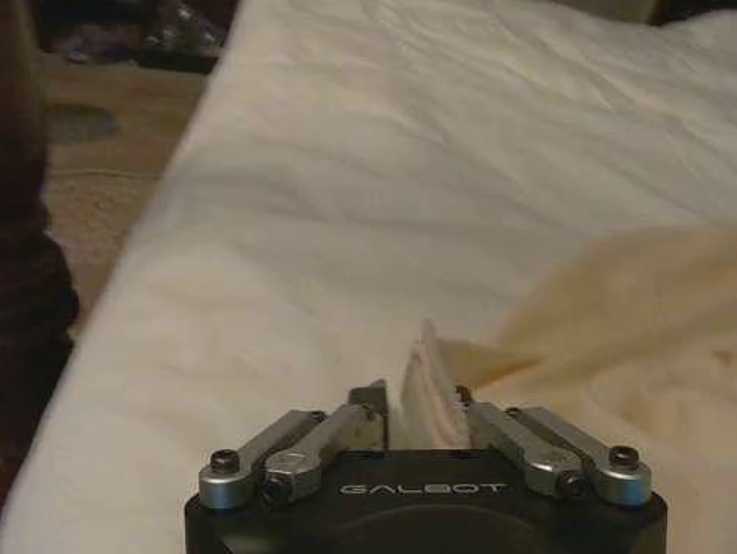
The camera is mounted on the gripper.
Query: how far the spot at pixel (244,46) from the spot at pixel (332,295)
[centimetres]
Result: approx. 50.5 cm
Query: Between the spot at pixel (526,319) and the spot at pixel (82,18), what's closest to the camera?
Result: the spot at pixel (526,319)
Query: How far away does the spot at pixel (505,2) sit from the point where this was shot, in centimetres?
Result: approx. 133.4 cm
